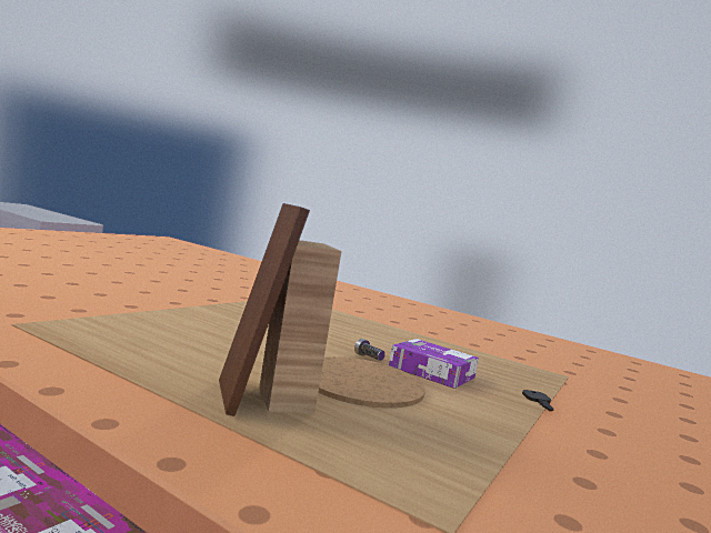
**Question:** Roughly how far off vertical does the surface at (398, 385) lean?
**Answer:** 90°

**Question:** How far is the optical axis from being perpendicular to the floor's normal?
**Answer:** 6°

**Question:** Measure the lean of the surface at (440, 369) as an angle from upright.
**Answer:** 0°

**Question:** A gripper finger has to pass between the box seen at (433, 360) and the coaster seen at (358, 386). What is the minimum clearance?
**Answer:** 1 cm

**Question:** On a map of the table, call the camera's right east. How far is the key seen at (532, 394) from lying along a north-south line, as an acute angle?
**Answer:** 3°

